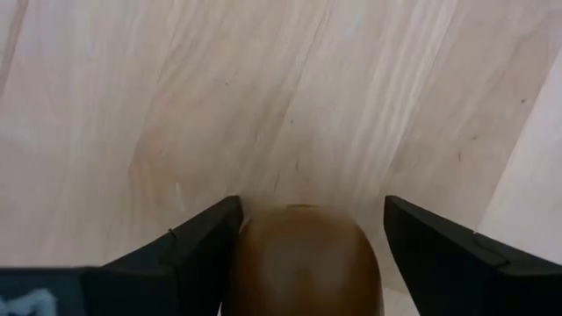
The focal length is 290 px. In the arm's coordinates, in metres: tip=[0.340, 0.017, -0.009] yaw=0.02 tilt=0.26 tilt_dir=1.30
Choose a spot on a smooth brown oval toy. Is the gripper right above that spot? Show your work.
Smooth brown oval toy: pixel (305, 272)
Going straight down, the gripper lands at: (308, 208)
Offset right in the picture ≈ -0.007 m
Offset up in the picture ≈ -0.007 m
Picture right, in the arm's axes = (cos(yaw), sin(yaw)) = (cos(0.02), sin(0.02)) = (1.000, 0.020)
Picture up, in the arm's axes = (-sin(yaw), cos(yaw)) = (-0.020, 1.000)
Move = offset right × picture right + offset up × picture up = -0.007 × (1.000, 0.020) + (-0.007) × (-0.020, 1.000) = (-0.007, -0.007) m
New position = tip + move = (0.340, 0.017) + (-0.007, -0.007) = (0.333, 0.010) m
Distance to move = √((-0.007)² + (-0.007)²) = 0.010 m
Lined up (within 0.02 m)? 0.010 < 0.02, so yes
